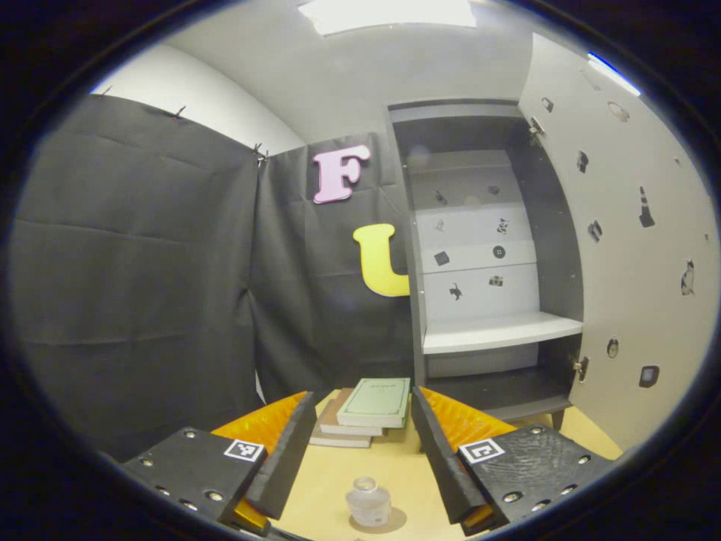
Query: Is the point at (540,313) nearer to the point the photo was taken from than the point at (510,182)? Answer yes or no.
Result: yes
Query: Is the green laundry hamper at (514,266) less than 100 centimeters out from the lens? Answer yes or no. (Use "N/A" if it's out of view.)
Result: N/A
Query: I need to know: is the point at (299,350) over 50 centimeters from the camera? Answer yes or no.
Result: yes
Query: Point to a cabinet. (Use "N/A" if it's out of view.)
Result: (486,263)
